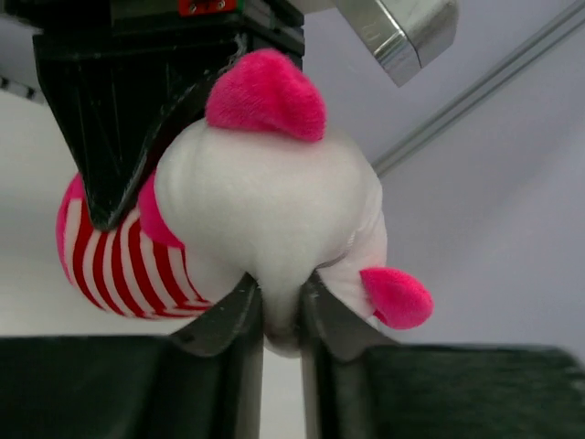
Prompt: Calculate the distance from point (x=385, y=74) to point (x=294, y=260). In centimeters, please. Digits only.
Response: 58.3

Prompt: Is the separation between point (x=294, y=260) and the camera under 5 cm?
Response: No.

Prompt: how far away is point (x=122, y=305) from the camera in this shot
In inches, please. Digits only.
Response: 6.7

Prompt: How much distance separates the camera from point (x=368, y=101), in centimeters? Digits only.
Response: 65.1

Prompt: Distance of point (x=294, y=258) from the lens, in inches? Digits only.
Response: 4.4

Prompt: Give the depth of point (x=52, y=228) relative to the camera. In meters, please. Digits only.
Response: 0.415

